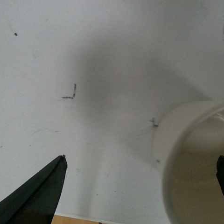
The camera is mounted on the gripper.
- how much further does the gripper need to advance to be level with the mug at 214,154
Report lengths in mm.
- 57 millimetres
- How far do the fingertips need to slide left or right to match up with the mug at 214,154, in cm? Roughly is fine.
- right: 8 centimetres
